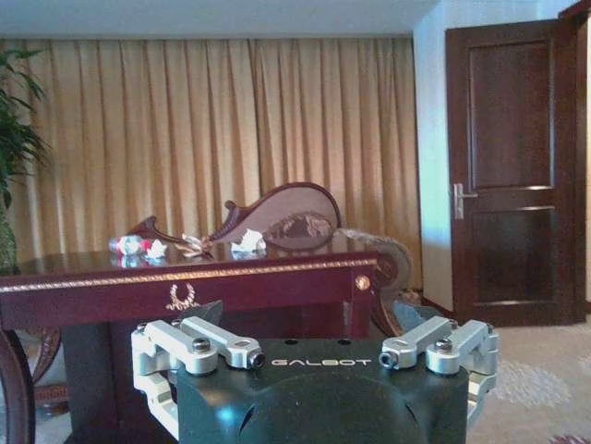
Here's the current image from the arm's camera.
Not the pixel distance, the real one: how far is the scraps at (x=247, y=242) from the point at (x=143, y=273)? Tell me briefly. Approximately 0.33 m.
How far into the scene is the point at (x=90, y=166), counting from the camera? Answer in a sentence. I'd estimate 2.99 m.
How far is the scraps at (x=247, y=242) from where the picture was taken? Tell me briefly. Looks like 1.19 m.
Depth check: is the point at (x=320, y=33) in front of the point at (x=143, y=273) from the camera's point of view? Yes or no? no
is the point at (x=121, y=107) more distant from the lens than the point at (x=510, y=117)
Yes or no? yes
